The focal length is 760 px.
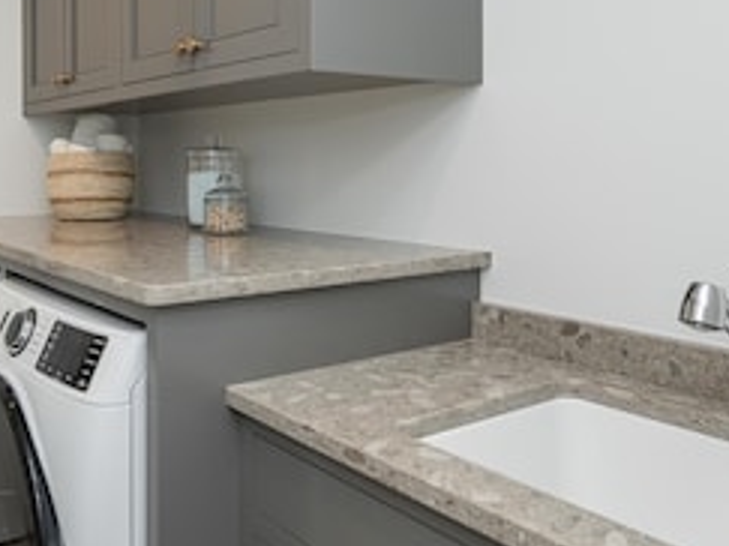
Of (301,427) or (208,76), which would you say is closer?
(301,427)

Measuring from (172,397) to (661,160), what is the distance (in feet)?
2.94

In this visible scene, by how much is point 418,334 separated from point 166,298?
23.0 inches

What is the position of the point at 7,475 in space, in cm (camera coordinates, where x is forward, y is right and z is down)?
(131, -63, 35)

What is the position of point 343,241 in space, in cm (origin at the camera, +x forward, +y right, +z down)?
(185, -7, -8)

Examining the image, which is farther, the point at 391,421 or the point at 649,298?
the point at 649,298

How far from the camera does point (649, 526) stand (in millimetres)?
1318

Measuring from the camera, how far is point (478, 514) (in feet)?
2.95

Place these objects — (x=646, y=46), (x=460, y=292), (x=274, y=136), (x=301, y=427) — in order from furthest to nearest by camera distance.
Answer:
(x=274, y=136) > (x=460, y=292) > (x=646, y=46) > (x=301, y=427)

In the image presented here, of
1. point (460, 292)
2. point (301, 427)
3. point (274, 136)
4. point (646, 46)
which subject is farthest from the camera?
point (274, 136)

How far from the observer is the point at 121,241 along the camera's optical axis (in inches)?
71.2

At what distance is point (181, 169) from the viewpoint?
2.48 meters

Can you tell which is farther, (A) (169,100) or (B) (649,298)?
(A) (169,100)

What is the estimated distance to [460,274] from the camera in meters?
1.64

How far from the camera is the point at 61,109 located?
88.8 inches

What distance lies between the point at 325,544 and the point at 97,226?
1.38 metres

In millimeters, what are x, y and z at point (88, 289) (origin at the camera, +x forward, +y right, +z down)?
(1329, -504, 28)

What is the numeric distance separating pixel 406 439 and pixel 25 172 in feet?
6.60

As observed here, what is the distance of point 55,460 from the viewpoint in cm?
122

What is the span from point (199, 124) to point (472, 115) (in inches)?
42.6

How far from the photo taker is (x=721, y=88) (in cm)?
130

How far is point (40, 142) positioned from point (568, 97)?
1894 mm

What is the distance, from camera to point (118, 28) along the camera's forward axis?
1859 millimetres
